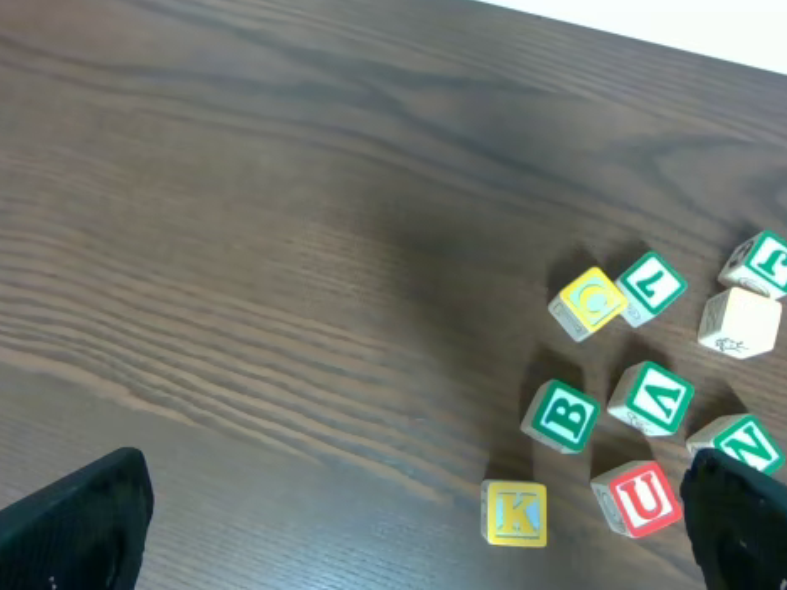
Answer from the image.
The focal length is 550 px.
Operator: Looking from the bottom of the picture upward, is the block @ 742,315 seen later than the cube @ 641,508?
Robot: yes
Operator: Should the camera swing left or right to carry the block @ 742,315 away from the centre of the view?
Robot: left
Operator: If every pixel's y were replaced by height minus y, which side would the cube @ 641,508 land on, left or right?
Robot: right
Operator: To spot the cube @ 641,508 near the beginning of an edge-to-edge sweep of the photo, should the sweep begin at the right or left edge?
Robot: right
